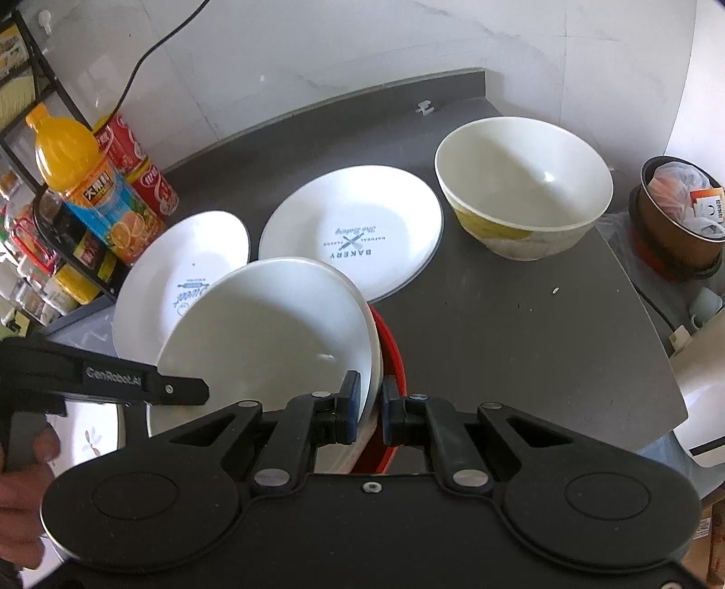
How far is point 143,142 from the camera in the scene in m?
0.399

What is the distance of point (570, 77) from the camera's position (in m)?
0.413

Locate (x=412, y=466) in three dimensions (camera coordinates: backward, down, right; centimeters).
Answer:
(-21.0, 11.5, 2.8)

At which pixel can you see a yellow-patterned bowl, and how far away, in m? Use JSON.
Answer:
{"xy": [521, 190], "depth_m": 0.307}

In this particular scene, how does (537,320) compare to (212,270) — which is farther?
(212,270)

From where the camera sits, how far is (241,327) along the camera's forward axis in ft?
0.652

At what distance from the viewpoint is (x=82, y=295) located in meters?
0.350

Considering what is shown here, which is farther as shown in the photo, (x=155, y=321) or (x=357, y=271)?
(x=155, y=321)

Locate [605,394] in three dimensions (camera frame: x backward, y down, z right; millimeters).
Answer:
(-203, 73, 177)

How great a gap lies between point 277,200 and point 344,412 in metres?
0.358

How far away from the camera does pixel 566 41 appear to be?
35.5cm

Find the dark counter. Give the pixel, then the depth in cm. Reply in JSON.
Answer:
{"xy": [521, 326], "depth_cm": 24.9}

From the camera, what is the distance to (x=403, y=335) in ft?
0.884

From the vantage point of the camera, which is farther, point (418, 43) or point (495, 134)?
point (418, 43)

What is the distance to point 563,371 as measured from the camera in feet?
0.727

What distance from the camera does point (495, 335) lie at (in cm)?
25.1

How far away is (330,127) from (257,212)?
17.1 centimetres

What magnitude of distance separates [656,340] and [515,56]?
446 millimetres

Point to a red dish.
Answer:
(392, 349)

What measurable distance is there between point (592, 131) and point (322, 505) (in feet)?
2.447

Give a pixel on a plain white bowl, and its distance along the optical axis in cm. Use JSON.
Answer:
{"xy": [272, 335], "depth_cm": 20.2}

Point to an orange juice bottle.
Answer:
(91, 181)
